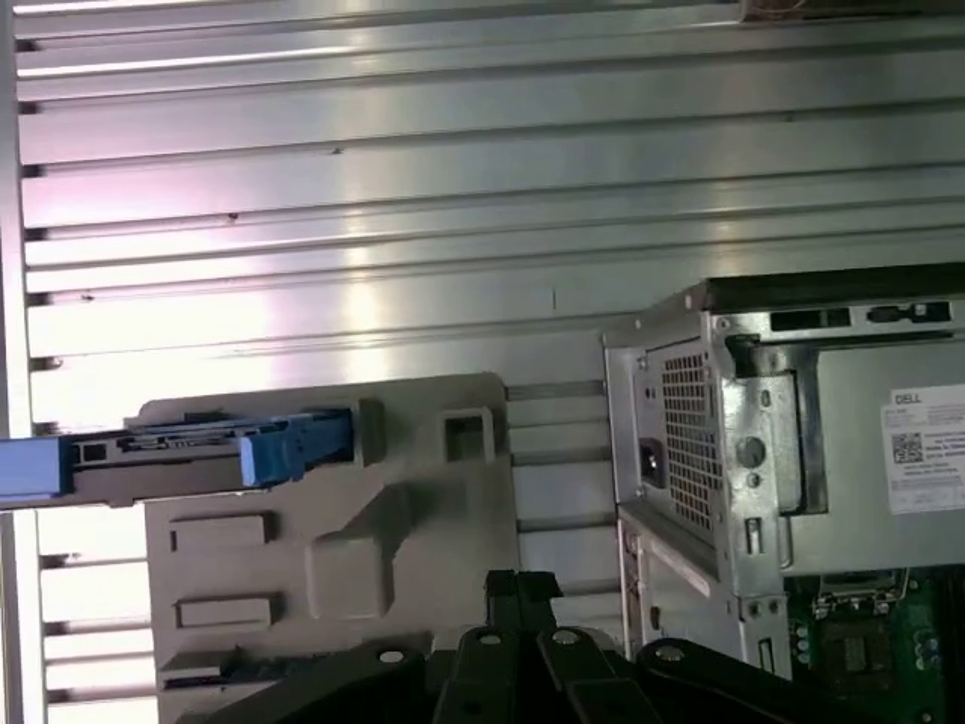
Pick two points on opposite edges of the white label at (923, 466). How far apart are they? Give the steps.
Physical size ≈ 4.2 cm
Edge pixels: (923, 388), (923, 510)
Size in pixels = 510 - 388 = 122 px
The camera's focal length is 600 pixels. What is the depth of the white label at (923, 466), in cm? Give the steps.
Distance = focal length × physical size / size in pixels = 600 × 4.2 / 122 = 20.7 cm
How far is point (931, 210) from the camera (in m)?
0.370
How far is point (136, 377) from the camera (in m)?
0.364
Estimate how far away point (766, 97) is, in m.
0.372
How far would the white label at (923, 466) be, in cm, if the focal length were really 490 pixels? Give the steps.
Distance = focal length × physical size / size in pixels = 490 × 4.2 / 122 = 16.9 cm
